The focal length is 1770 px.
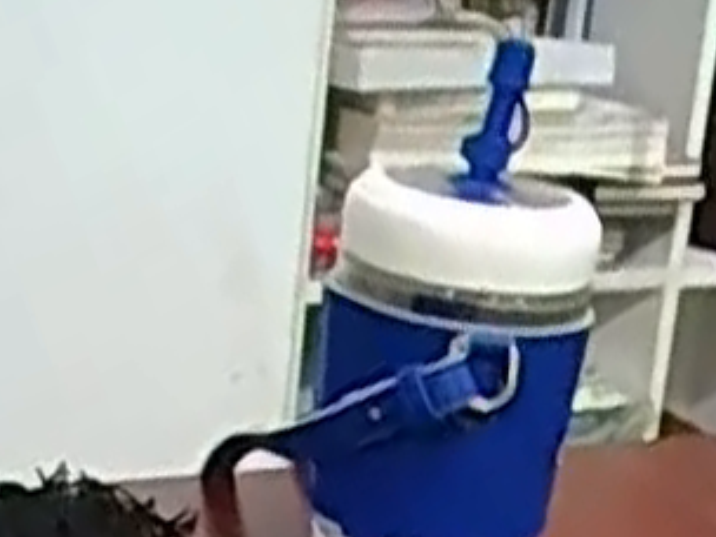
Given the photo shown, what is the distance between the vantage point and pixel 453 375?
0.559m

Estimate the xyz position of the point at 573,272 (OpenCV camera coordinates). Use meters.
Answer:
(0.073, 0.001, 0.596)

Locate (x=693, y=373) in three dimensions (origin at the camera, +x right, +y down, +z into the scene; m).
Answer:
(0.421, 0.131, 2.207)

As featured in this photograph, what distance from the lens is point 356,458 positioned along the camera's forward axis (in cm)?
60.1

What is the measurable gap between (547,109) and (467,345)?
123.7 cm

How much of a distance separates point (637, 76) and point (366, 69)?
0.292m

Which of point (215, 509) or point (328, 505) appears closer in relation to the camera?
point (328, 505)

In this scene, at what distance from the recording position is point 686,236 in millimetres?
1899

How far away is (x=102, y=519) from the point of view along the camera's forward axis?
0.635 m

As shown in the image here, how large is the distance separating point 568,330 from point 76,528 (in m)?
0.186

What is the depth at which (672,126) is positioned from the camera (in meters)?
1.806

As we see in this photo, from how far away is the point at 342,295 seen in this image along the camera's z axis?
0.586 metres

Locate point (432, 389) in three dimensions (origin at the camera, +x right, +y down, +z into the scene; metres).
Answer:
(0.023, 0.038, 0.551)

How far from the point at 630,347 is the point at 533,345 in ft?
4.317

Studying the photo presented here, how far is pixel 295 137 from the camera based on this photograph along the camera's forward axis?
1.670m

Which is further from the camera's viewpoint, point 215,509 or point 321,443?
point 215,509

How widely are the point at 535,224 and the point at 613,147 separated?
3.907 feet

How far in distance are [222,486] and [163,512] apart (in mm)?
67

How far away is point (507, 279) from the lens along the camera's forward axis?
1.932ft

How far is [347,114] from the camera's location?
1.704m
